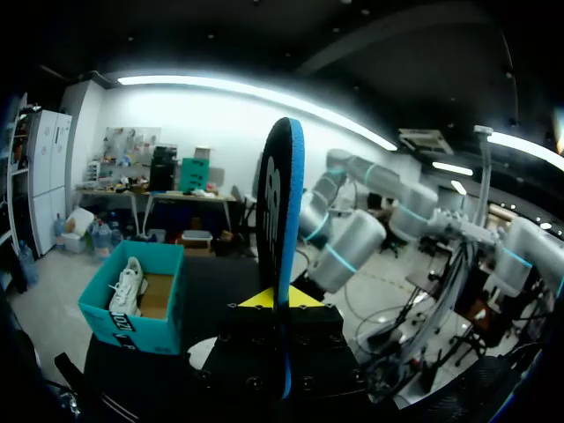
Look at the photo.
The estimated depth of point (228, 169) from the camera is two hundred ninety-six centimetres.
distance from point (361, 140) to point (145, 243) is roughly four hundred forty-four centimetres
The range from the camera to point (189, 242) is two hundred nineteen centimetres.
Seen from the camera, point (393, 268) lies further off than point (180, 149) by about forty centimetres.
